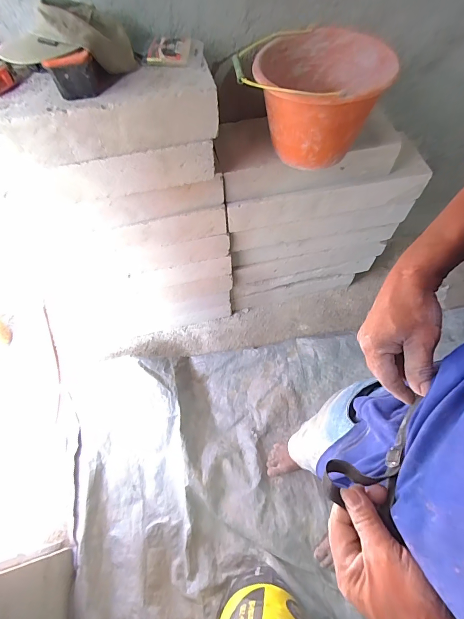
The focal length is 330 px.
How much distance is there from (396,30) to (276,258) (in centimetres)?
66.9

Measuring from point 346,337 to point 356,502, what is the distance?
1.052 metres

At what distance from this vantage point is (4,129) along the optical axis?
2.023ft

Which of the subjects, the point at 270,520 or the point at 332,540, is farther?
the point at 270,520

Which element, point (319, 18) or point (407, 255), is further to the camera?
point (319, 18)

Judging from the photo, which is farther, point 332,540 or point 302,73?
point 302,73

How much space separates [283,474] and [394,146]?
1.041 m

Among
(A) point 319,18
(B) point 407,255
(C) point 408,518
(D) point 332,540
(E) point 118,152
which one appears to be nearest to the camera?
(C) point 408,518

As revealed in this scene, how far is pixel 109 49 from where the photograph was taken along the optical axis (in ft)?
2.044

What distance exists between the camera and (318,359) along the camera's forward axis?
128.4cm

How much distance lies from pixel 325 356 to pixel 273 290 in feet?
1.085

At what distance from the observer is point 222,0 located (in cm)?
71.4

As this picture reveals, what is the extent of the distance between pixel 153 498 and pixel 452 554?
3.470 feet

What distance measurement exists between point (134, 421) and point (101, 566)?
0.428 metres

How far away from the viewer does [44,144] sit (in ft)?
2.124

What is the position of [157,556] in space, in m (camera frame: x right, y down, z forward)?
(-0.232, 0.772, 1.004)

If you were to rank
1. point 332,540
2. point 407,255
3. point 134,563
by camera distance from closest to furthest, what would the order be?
point 332,540
point 407,255
point 134,563

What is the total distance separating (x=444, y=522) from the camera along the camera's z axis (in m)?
0.239

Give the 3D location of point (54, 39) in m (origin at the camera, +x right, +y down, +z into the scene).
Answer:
(-0.306, -0.465, 0.571)

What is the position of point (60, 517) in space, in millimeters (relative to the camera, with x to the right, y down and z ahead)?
(-573, 696, 1075)

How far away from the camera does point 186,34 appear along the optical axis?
0.747 m

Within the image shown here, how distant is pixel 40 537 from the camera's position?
104.2 centimetres

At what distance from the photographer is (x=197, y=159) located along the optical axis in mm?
744
